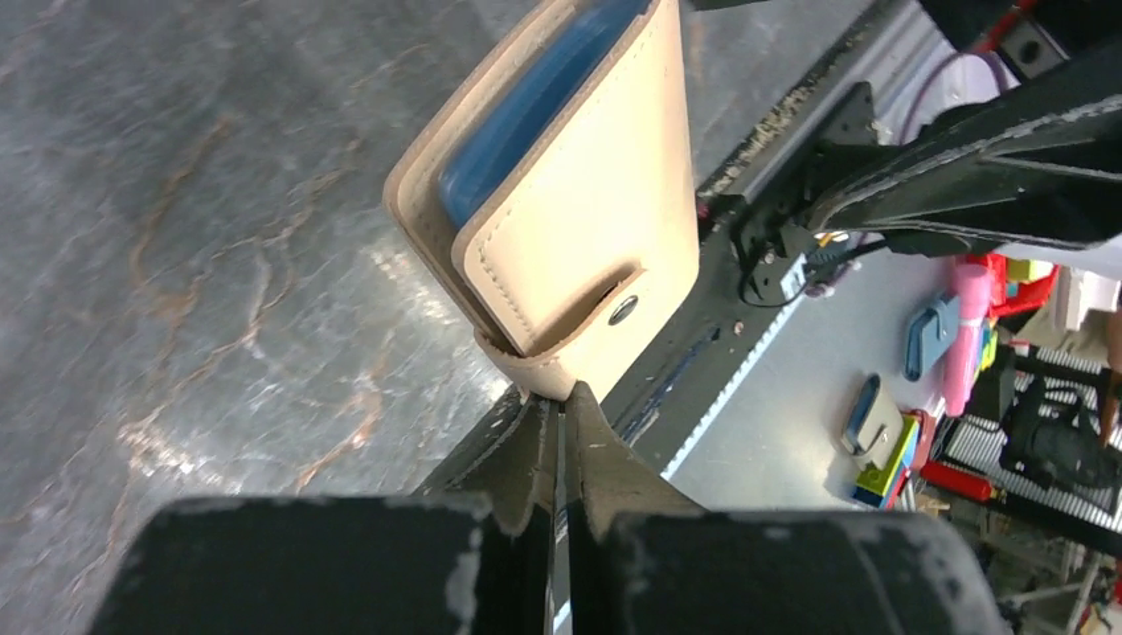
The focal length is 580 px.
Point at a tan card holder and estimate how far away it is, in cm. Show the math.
Position in the image: (566, 267)
Edges: (468, 316), (682, 64)
Size in pixels = sqrt((682 - 468)^2 + (316 - 64)^2) = 331 px
Actual size ≈ 6.8 cm
Distance = focal length * actual size / size in pixels = 580 * 6.8 / 331 = 11.9 cm
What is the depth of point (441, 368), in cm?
27.4
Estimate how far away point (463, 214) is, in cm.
9.8
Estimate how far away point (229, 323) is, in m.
0.211
